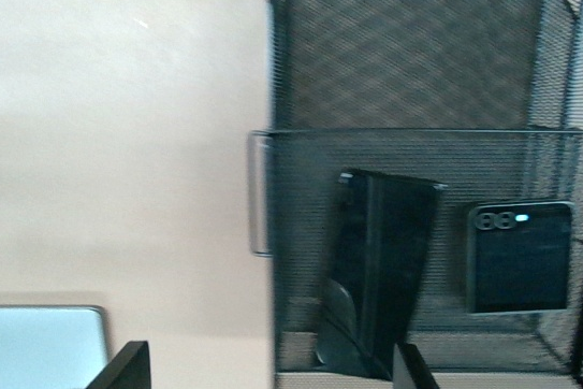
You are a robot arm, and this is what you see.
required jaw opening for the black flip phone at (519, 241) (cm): 7
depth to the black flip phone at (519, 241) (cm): 29
